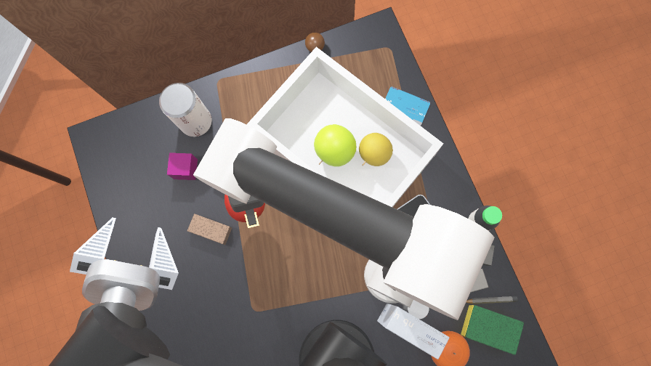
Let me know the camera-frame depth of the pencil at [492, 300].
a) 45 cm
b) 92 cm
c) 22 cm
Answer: b) 92 cm
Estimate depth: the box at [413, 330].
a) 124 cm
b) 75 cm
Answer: b) 75 cm
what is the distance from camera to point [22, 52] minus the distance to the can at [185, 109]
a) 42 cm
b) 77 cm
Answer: a) 42 cm
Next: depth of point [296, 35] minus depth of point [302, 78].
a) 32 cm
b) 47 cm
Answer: b) 47 cm
